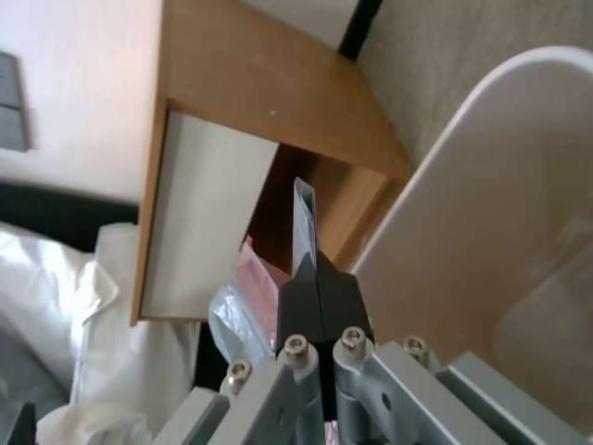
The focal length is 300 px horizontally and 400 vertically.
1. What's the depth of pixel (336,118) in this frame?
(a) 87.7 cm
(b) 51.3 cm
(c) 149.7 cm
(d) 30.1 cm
(b) 51.3 cm
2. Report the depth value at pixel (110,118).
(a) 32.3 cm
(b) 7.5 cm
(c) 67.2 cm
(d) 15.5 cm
(c) 67.2 cm
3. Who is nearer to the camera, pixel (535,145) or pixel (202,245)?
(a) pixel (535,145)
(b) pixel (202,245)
(a) pixel (535,145)
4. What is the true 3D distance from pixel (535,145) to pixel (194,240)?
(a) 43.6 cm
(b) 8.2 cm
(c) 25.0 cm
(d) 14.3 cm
(a) 43.6 cm
